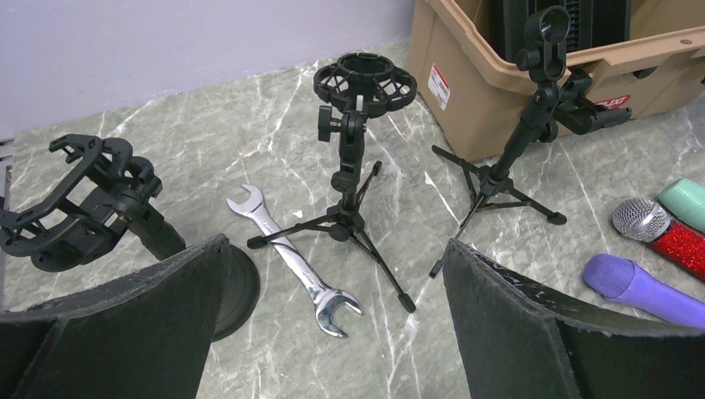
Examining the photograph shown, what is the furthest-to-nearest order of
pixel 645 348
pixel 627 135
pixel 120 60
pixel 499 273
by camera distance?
pixel 627 135 > pixel 120 60 > pixel 499 273 > pixel 645 348

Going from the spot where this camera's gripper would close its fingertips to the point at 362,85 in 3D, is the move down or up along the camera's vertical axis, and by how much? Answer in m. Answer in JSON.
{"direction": "up", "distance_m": 0.120}

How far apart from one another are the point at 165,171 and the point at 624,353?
511 millimetres

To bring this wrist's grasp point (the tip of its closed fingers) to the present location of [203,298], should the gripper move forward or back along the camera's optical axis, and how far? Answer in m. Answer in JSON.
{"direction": "back", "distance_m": 0.029}

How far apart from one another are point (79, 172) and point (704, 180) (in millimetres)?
731

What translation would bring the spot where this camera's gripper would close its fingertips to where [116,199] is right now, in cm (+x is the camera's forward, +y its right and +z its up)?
(8.9, -15.1, 1.9)

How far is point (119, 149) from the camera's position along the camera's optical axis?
267mm

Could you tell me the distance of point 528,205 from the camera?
467 mm

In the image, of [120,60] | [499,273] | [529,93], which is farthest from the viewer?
[120,60]

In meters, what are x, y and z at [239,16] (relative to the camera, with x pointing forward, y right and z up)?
(0.500, -0.157, 0.260)

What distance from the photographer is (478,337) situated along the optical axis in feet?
0.35

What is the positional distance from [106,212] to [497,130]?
0.40 meters

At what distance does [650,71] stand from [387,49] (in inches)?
14.67

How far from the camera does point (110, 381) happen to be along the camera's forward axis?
0.07 m

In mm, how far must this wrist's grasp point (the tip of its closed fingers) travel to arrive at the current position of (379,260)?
248

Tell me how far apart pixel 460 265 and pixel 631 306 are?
37.9 centimetres

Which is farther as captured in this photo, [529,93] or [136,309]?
[529,93]

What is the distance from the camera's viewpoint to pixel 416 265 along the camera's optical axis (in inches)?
16.47

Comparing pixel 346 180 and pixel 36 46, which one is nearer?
pixel 346 180

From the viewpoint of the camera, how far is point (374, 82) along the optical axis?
1.035 ft

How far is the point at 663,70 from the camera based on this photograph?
437mm

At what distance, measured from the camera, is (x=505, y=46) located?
451mm

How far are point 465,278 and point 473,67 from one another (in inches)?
13.20

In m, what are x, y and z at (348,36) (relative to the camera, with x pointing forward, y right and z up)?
(0.593, -0.005, 0.275)

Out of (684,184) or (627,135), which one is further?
(627,135)

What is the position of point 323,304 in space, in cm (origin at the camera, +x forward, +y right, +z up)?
(38.4, -3.0, -11.0)

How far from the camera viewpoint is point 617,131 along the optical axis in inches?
21.46
